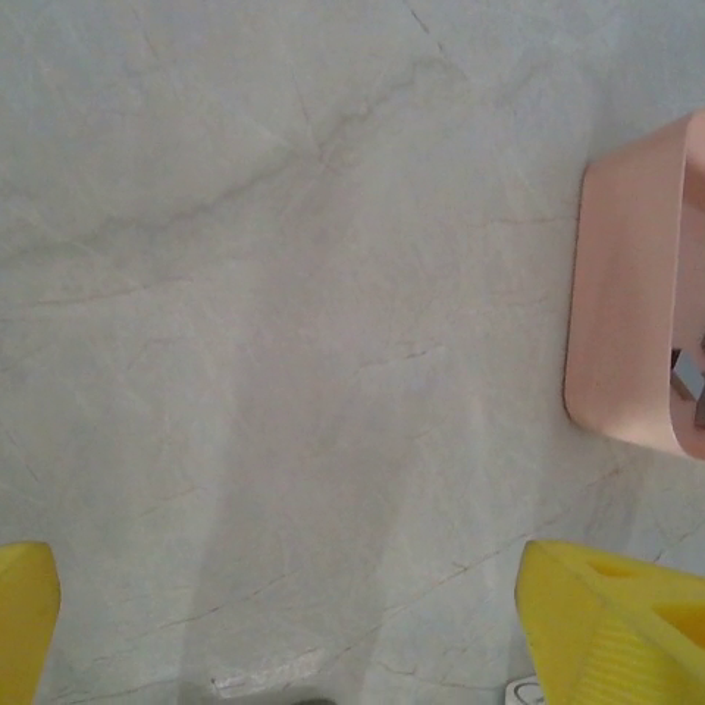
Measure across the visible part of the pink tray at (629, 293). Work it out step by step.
Actual size ≈ 11.9 cm
Opposite edges: (661, 128), (661, 450)
Apparent size = 450 - 128 = 322 px
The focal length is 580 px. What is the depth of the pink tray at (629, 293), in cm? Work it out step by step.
Distance = focal length * actual size / apparent size = 580 * 11.9 / 322 = 21.4 cm
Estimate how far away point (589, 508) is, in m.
0.242
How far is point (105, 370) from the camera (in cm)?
14.6
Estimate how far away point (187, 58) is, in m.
0.157
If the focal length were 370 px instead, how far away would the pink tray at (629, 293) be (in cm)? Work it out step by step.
Distance = focal length * actual size / apparent size = 370 * 11.9 / 322 = 13.7 cm
